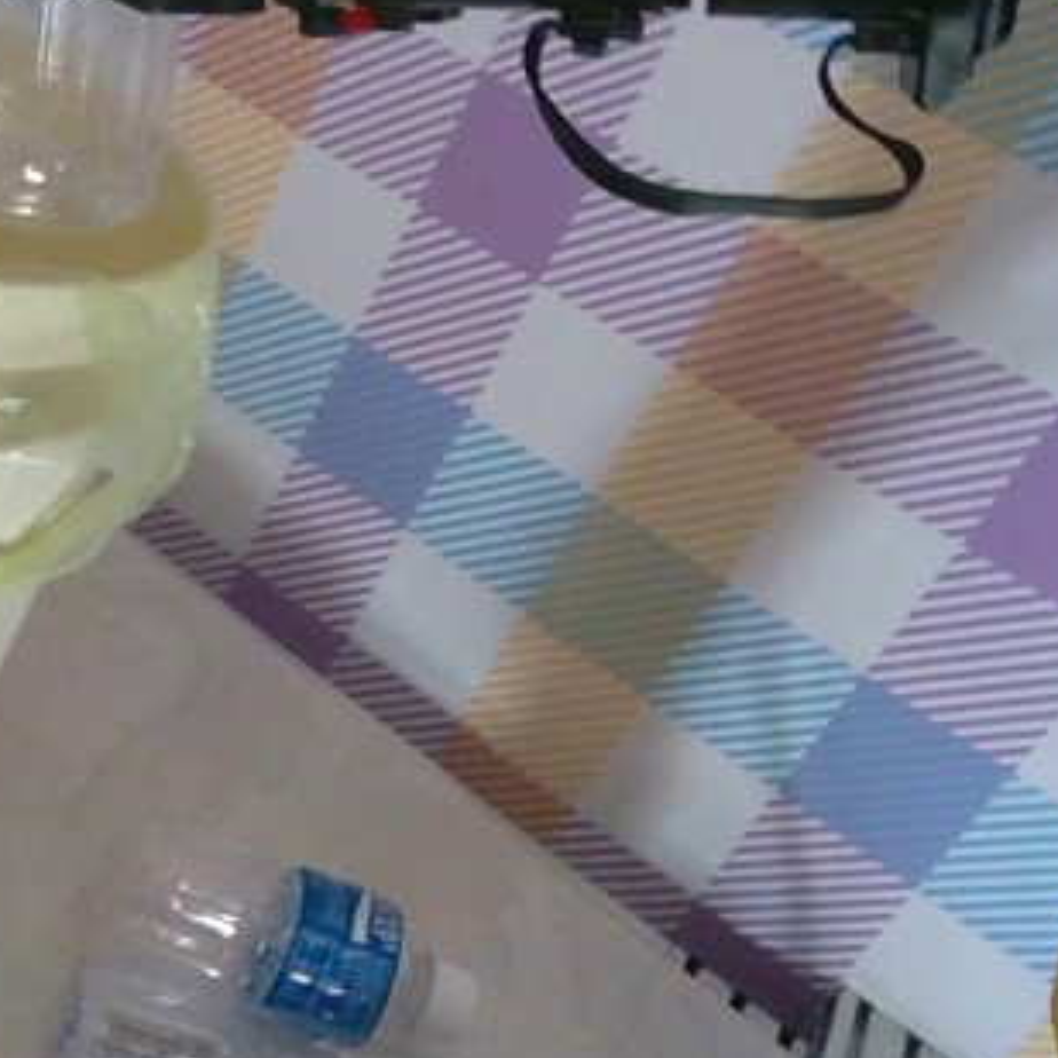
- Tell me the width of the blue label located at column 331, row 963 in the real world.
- 50 mm
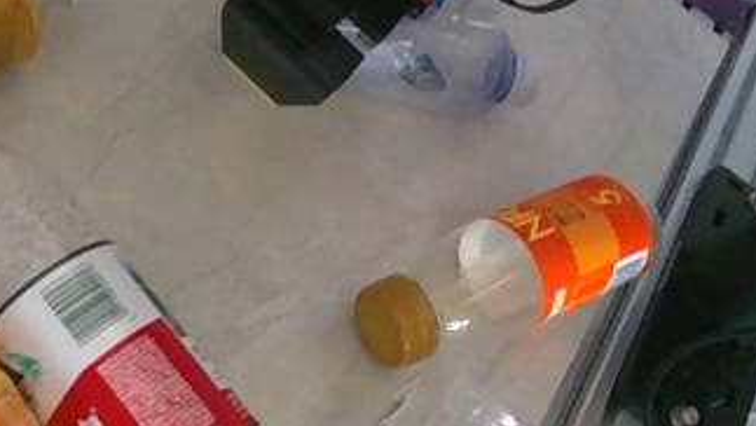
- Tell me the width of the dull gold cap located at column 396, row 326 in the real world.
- 37 mm
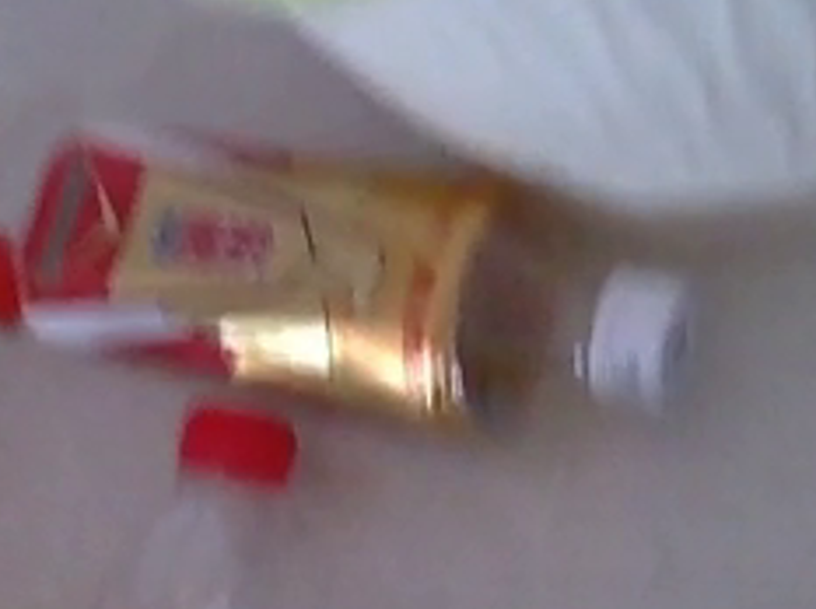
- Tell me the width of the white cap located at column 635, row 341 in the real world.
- 23 mm
